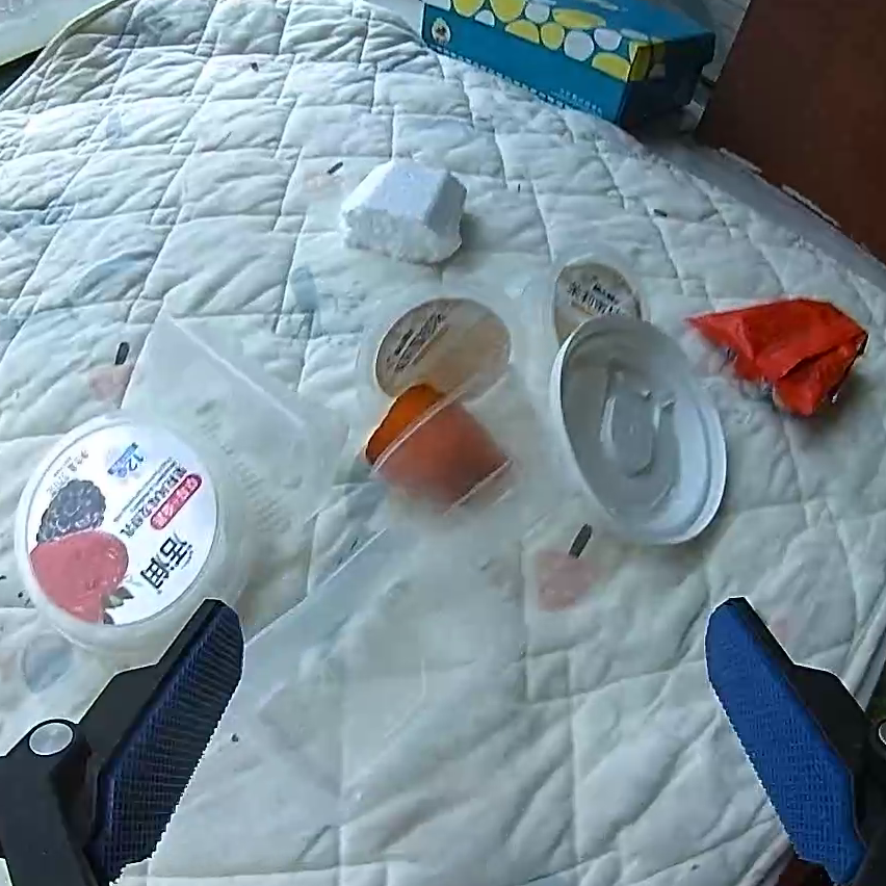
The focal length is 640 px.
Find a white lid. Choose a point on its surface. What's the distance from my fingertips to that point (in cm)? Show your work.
Where the fingertips would meet: pixel (467, 601), depth ~ 13.1 cm
White lid: pixel (641, 427), depth ~ 26.1 cm
Forward = object depth - fingertip depth = 26.1 - 13.1 = 13.0 cm
Right of the fingertips ~ 7.2 cm
Down from the fingertips ~ -3.7 cm
Straight-line distance = sqrt(forward**2 + right**2 + down**2) = sqrt(13.0**2 + 7.2**2 + (-3.7)**2) = 15.3 cm
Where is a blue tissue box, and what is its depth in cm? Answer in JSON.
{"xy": [577, 43], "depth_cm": 41.9}
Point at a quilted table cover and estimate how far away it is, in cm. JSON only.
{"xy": [543, 874], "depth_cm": 17.0}
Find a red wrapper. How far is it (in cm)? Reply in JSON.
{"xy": [797, 348], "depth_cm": 29.5}
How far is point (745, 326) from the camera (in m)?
0.312
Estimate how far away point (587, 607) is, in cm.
22.8
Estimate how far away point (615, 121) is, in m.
0.452
